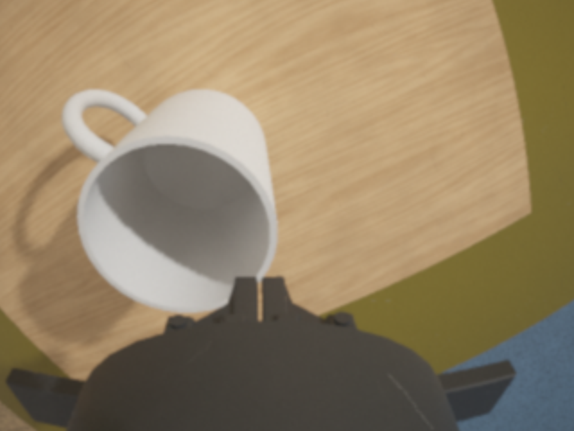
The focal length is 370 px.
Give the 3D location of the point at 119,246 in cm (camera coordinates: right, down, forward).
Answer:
(-8.7, 1.7, 17.9)

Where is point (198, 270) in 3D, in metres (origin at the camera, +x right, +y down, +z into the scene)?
(-0.049, 0.031, 0.200)

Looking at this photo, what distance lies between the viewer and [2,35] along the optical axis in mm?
186

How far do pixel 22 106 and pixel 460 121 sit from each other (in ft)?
1.077

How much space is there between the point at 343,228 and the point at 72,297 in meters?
0.253

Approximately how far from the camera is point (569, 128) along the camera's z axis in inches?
10.50

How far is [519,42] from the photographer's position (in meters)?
0.228

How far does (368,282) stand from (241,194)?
0.140m

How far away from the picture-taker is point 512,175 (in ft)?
0.925

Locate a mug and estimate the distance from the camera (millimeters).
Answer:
(176, 198), 259 millimeters

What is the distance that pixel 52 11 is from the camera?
187mm

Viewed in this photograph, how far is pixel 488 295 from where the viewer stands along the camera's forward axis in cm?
35.0

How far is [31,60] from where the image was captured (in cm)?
20.0

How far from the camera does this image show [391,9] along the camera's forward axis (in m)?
0.213
